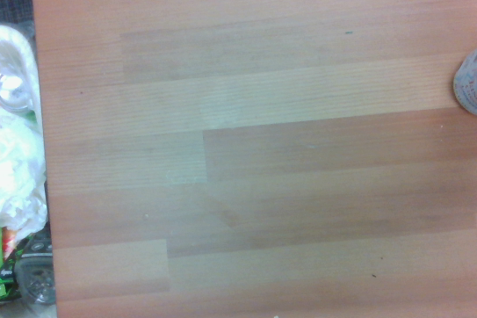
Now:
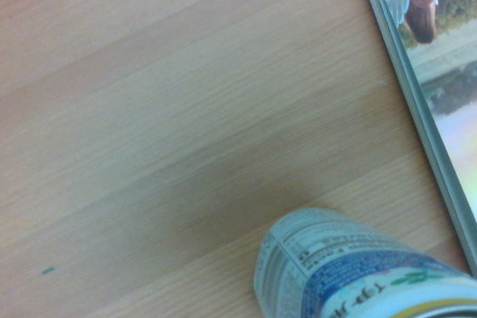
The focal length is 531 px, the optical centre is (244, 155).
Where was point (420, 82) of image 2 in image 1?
out of view
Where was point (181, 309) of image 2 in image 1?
[405, 76]
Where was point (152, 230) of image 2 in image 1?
[405, 32]
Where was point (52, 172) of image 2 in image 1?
out of view
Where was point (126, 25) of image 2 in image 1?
out of view
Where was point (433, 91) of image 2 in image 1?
out of view
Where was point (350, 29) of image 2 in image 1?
out of view
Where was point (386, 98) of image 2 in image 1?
out of view
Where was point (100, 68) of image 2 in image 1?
out of view
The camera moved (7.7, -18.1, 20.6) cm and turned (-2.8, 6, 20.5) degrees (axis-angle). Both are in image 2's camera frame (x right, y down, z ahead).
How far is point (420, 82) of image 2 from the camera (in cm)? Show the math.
Same point in image 1: out of view, so can't triangulate
Estimated depth ≈ 22.1 cm
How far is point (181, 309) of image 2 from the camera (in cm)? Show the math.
Same point in image 1: (405, 76)
Lens distortion: small
Without the rotation = (405, 76) rotated by (2.8, -6, -20.5) degrees = (307, 11)
Disparity in y = 11 - 309 = -298 px
Pixels from centre = 11 - 155 = -144 px
Depth = (focal length × move down - pixels from centre × move ahead) / disparity = (531 × (-18.1) - (-144) × 20.6) / (-298) = (-9611.1 - (-2966.4)) / (-298) = -6644.7 / (-298) = 22.3 cm
